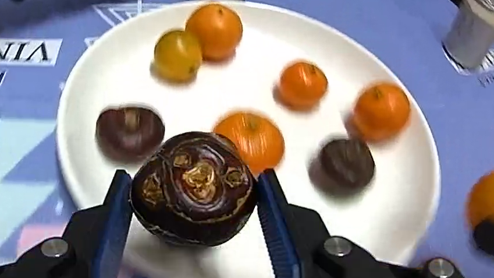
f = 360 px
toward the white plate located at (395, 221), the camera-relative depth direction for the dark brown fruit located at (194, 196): farther
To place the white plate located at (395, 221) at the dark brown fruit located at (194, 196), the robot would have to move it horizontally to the left in the image.
